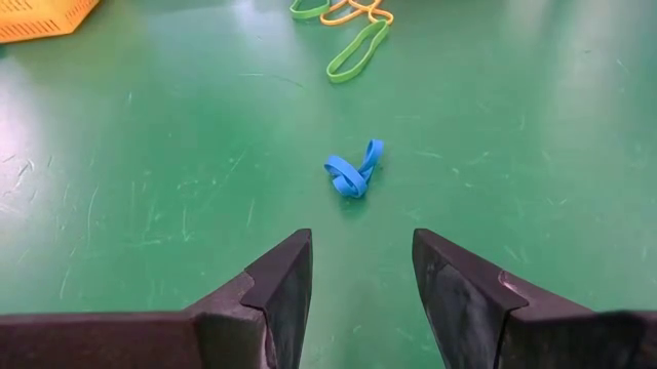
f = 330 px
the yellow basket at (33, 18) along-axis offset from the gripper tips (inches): 11.0
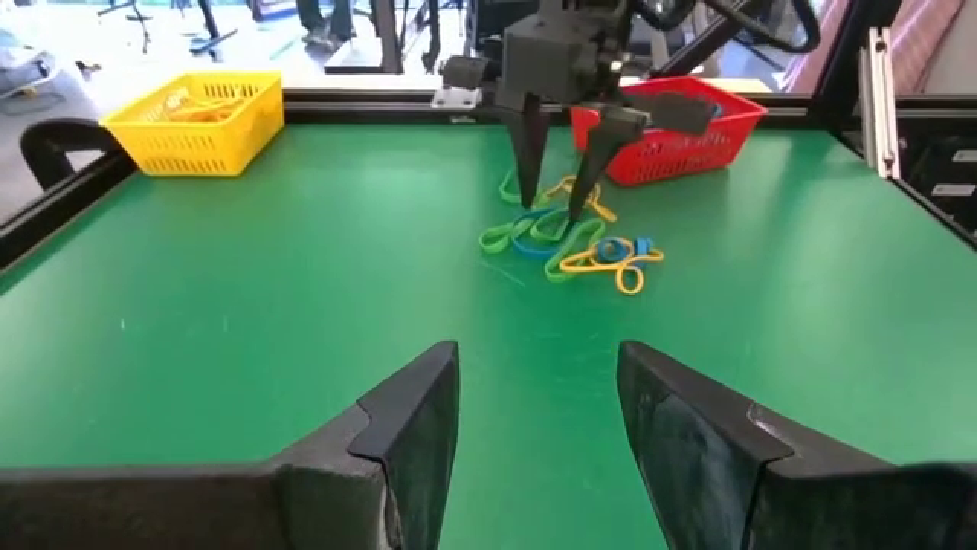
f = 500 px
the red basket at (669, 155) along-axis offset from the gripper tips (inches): 13.7
